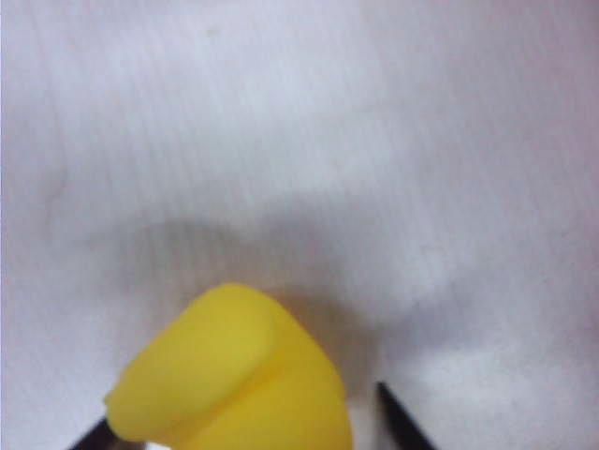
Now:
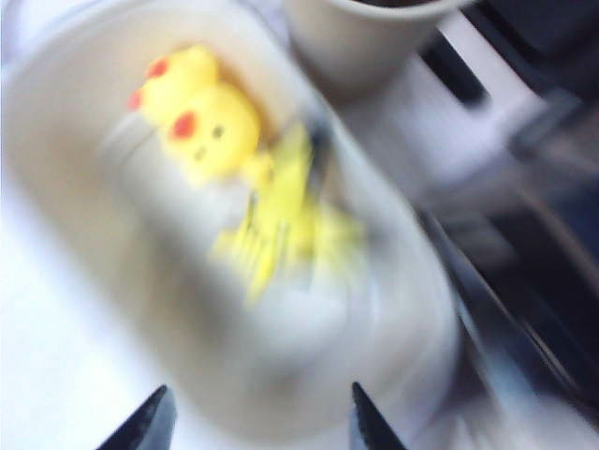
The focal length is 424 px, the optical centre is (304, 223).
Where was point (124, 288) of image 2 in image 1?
out of view
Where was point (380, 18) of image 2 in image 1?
out of view
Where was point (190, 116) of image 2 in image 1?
out of view
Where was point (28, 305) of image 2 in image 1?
out of view
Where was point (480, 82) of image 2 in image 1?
out of view
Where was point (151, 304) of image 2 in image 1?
out of view
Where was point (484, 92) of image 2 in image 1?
out of view
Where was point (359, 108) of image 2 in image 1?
out of view
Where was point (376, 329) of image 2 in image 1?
out of view
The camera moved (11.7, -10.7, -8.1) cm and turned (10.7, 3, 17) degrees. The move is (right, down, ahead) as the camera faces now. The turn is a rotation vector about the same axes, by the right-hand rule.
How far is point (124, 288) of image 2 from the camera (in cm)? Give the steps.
In image 1: out of view, so can't triangulate
Estimated depth ≈ 19.5 cm
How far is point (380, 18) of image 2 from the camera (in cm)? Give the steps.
In image 1: out of view, so can't triangulate
Estimated depth ≈ 11.1 cm
